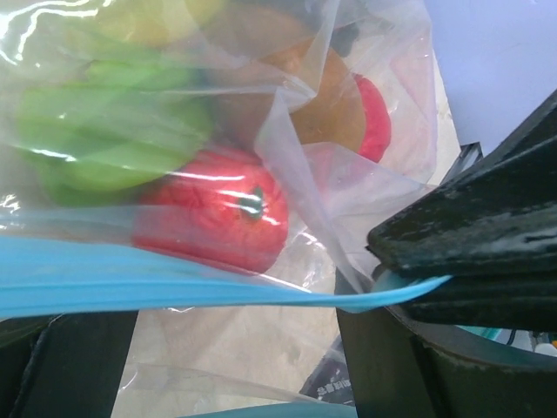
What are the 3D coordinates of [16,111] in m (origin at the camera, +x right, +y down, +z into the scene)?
(-0.102, -0.038, 0.139)

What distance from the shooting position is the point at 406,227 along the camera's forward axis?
0.216ft

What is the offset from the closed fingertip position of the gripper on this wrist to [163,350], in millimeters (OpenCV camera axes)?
(-40, 45, 34)

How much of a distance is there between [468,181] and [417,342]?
0.03 meters

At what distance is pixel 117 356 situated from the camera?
11.9 cm

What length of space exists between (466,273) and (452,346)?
0.03 m

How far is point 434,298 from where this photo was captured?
57 millimetres

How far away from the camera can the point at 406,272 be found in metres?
0.06

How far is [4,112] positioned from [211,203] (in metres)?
0.09

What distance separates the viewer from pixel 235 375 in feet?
0.70

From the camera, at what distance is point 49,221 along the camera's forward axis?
140 millimetres

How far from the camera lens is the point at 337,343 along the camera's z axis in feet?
0.95

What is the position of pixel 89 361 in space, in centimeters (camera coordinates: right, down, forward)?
(-5.1, 4.1, 9.7)

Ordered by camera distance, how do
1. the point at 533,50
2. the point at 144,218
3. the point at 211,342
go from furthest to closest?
the point at 533,50, the point at 211,342, the point at 144,218

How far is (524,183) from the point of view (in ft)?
0.19

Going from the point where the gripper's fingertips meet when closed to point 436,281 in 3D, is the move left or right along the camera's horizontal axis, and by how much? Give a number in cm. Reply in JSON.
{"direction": "right", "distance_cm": 3.9}

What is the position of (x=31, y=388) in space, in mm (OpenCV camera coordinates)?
(-49, 36, 71)

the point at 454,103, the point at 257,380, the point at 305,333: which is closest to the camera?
the point at 257,380

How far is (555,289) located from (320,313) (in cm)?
24.0

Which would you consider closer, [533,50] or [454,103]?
[533,50]

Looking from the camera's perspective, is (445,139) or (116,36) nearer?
(116,36)

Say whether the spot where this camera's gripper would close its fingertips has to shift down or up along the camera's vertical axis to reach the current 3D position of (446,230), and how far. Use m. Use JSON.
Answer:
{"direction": "up", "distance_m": 0.022}

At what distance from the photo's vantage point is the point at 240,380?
21.5 centimetres

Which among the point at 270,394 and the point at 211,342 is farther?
the point at 270,394

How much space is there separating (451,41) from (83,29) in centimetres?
55.3

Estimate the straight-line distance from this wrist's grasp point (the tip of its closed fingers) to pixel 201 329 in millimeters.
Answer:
69

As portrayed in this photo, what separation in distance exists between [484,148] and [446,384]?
63.6cm
